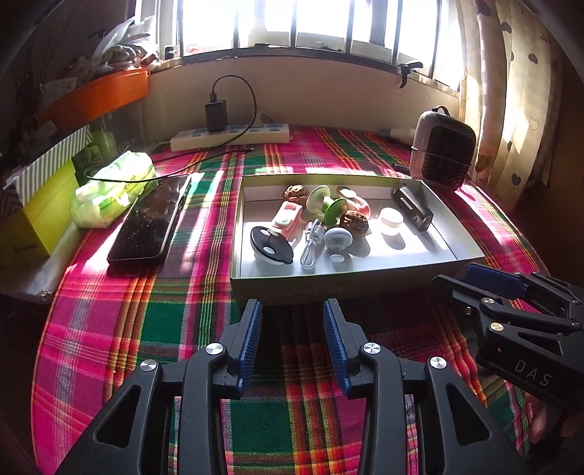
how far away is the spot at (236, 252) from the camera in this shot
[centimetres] 17.6cm
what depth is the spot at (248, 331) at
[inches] 3.6in
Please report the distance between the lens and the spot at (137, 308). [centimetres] 15.8cm
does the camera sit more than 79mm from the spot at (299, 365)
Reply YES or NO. YES
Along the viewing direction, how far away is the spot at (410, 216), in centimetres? 24.7cm
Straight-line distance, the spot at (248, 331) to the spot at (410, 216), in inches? 9.4in
